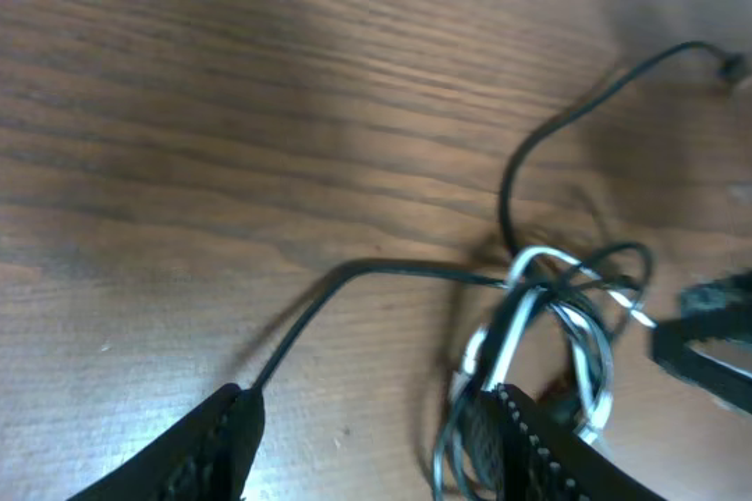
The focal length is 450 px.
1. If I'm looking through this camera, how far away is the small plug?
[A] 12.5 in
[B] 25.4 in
A
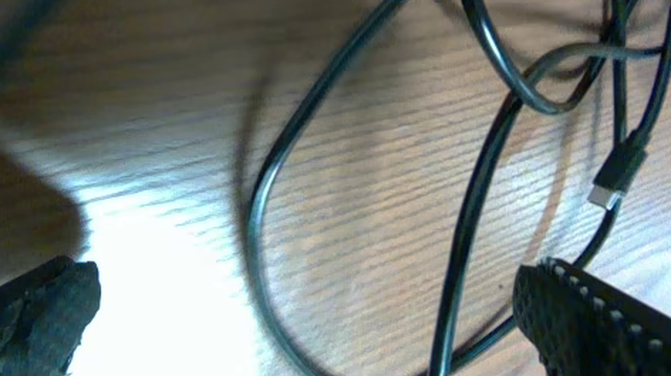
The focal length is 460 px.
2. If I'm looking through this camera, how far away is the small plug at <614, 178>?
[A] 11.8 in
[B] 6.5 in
B
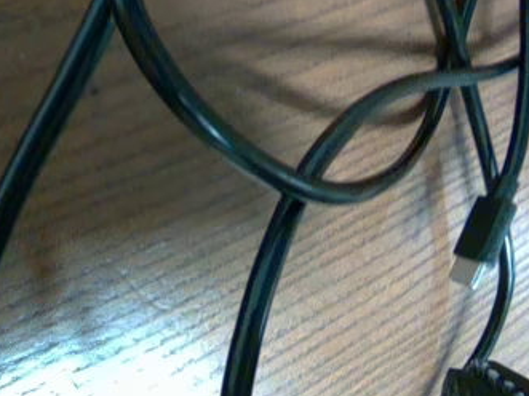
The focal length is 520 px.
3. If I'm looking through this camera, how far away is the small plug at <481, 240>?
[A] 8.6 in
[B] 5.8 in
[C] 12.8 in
B
